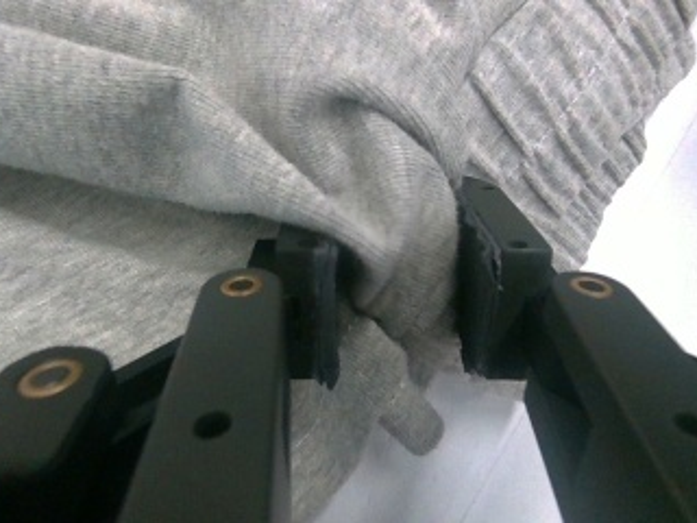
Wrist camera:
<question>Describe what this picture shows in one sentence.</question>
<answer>Two black gripper fingers are on either side of a bunched-up fold of grey knit fabric with a ribbed band, above a pale surface.</answer>
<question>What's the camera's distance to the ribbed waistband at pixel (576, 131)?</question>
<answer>107 millimeters, roughly.</answer>
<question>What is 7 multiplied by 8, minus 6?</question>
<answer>7 multiplied by 8, minus 6, is 50.</answer>
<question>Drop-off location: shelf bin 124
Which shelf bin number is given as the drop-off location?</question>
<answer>Shelf bin 124</answer>
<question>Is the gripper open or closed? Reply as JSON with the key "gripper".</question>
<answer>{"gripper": "open"}</answer>
